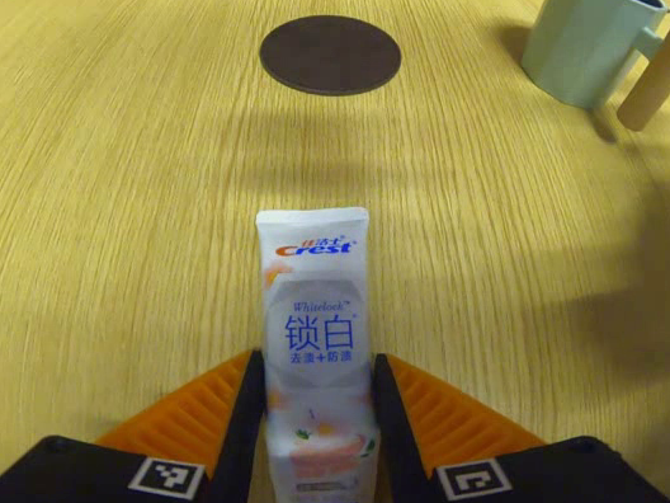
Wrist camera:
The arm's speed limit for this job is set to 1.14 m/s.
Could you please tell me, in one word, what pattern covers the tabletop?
Woodgrain
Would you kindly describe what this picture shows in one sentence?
A gripper with orange ribbed fingers is around a white Crest toothpaste tube on a table, with a dark round disc and a pale green cup farther back.
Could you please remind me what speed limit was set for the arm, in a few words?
1.14 m/s
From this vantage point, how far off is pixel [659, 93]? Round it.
Around 19cm.
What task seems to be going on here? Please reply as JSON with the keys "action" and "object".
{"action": "gripping", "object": "toothpaste tube"}
